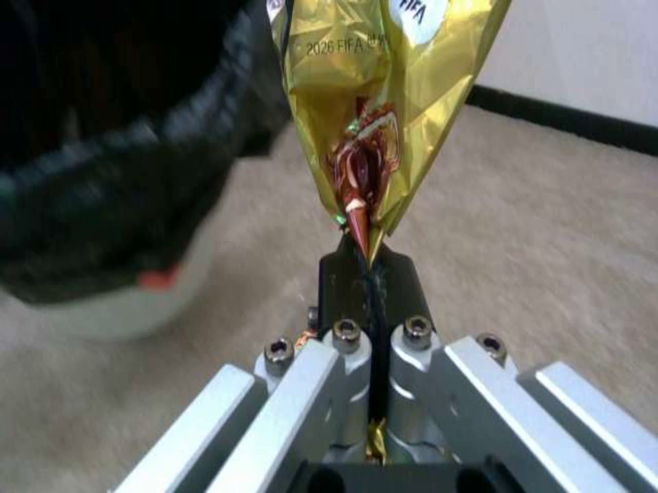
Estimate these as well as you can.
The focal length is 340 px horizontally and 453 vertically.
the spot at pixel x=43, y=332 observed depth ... 431 mm.
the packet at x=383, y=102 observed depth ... 120 mm.
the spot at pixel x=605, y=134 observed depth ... 792 mm.
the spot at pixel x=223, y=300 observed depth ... 470 mm.
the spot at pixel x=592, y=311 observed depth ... 459 mm.
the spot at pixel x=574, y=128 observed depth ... 825 mm.
